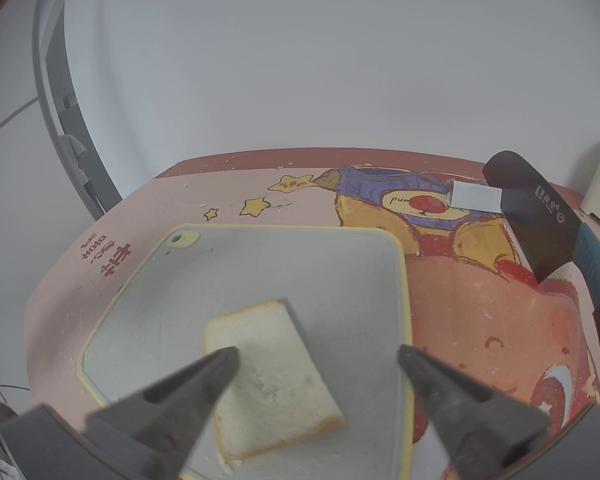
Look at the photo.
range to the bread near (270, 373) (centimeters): 9.0
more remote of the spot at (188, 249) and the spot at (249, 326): spot at (188, 249)
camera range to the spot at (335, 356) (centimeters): 9.6
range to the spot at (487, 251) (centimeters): 12.7
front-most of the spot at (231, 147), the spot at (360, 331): spot at (360, 331)
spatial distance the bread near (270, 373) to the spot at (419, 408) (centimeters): 7.8
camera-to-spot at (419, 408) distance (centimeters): 6.7
